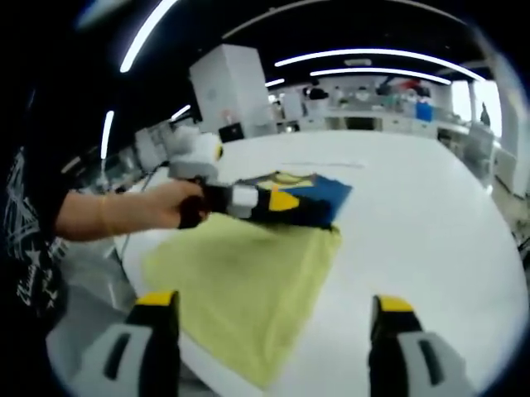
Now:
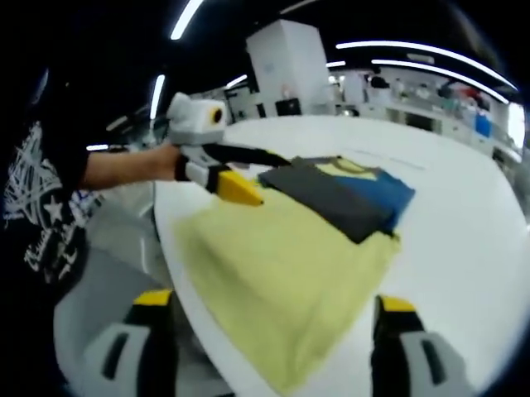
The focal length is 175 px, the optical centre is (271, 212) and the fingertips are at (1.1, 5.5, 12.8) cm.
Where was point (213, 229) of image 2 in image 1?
[174, 257]
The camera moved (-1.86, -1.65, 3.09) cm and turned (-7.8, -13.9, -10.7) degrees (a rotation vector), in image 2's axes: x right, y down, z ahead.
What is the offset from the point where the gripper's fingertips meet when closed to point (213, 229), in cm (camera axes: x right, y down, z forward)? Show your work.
In image 1: (174, 257)
Lens distortion: too large to triangulate
Depth ≈ 32.2 cm
Right of the camera ≈ -11.2 cm
Down from the camera ≈ 3.2 cm
From the fingertips = (right, down, depth) - fingertips = (-11.2, 3.2, 32.2) - (1.1, 5.5, 12.8) = (-12.3, -2.3, 19.4) cm
Between the fingers? no
